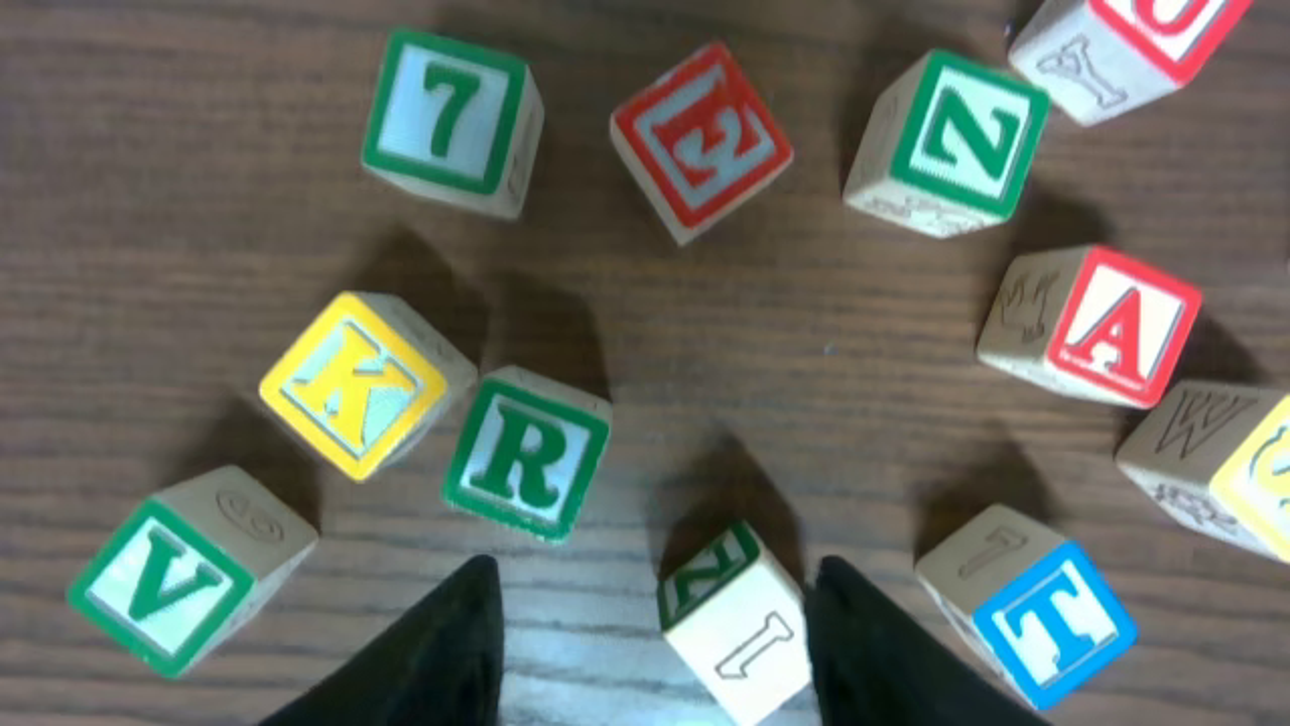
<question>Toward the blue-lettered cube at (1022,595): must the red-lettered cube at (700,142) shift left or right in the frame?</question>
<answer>Right</answer>
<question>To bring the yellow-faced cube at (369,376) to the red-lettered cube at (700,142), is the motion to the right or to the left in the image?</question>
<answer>Right</answer>
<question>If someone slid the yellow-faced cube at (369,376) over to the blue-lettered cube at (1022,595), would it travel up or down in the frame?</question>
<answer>Down</answer>
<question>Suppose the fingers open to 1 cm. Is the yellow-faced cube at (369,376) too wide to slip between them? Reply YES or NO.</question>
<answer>YES</answer>
